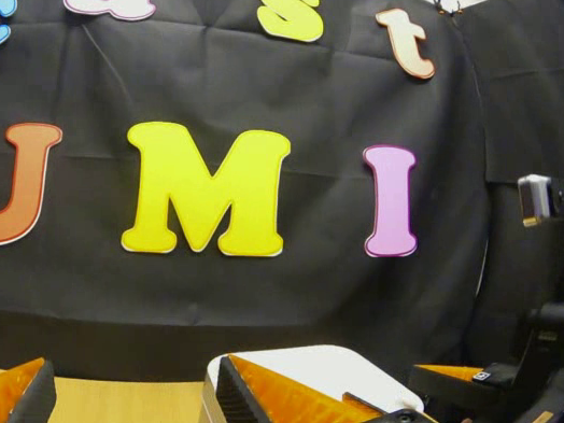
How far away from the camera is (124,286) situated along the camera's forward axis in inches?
23.18

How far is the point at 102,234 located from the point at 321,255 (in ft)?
1.521

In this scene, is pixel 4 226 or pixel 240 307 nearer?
pixel 4 226

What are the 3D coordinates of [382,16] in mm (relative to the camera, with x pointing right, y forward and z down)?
(370, 848, -625)

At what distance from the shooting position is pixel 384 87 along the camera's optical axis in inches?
32.69

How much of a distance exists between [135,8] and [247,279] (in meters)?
0.721

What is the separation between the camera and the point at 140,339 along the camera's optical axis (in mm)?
604

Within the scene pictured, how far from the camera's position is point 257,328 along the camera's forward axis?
71.1 cm

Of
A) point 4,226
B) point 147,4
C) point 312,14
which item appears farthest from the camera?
point 312,14

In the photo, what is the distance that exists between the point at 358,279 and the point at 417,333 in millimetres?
338

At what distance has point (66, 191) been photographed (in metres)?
0.540

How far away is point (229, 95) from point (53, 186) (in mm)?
414

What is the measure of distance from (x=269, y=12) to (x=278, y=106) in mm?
284

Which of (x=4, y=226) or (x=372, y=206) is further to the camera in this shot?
(x=372, y=206)

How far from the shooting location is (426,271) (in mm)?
885

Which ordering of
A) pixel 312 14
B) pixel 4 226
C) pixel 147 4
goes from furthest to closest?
pixel 312 14 > pixel 147 4 > pixel 4 226

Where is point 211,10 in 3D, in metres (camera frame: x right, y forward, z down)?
(-0.110, 0.665, -0.527)

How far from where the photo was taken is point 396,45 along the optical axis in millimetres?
846

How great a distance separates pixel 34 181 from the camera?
0.512 meters

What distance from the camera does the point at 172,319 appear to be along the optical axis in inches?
24.82

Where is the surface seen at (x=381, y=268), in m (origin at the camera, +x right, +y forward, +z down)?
(0.252, 0.812, 0.148)

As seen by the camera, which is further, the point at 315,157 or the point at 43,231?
the point at 315,157

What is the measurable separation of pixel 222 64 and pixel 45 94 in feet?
1.235
